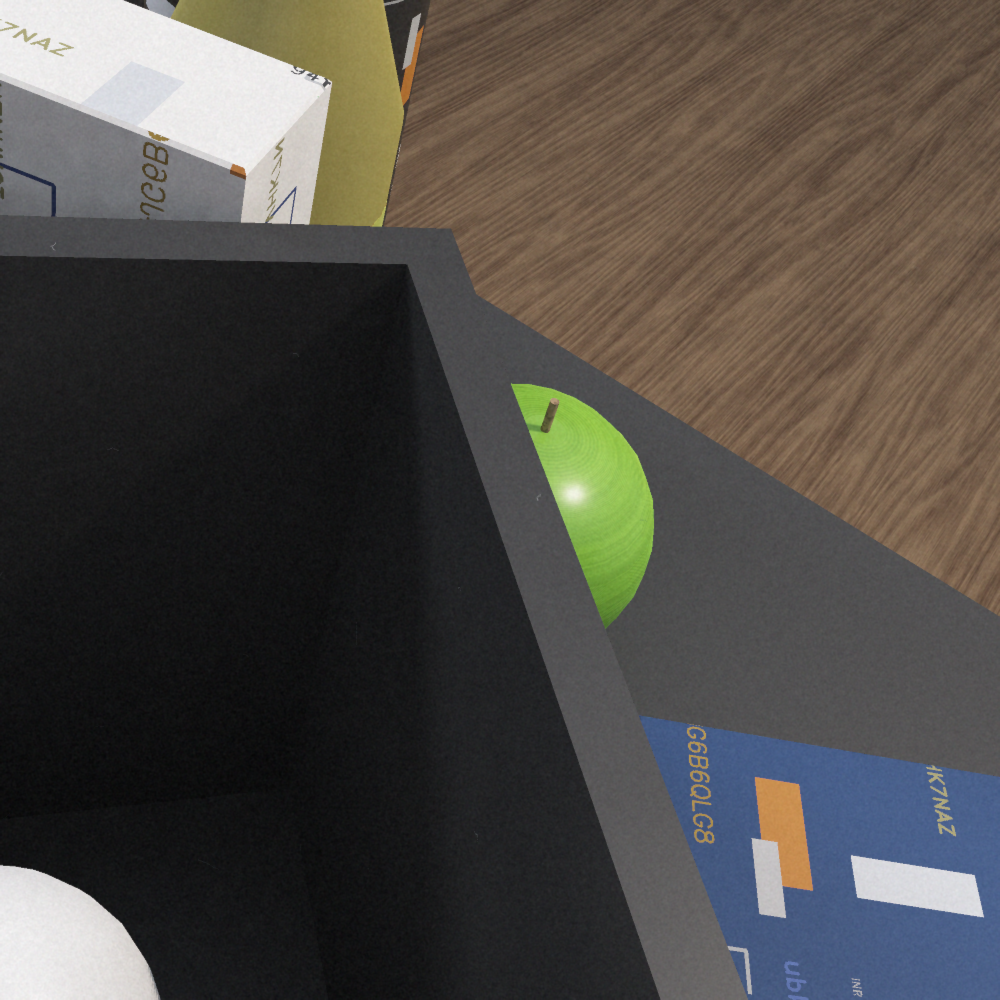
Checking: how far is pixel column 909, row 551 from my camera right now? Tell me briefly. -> Roughly 1.919 m from the viewpoint.
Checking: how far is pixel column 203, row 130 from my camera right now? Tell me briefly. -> Roughly 0.241 m from the viewpoint.
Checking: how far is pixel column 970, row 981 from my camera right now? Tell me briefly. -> Roughly 0.295 m from the viewpoint.
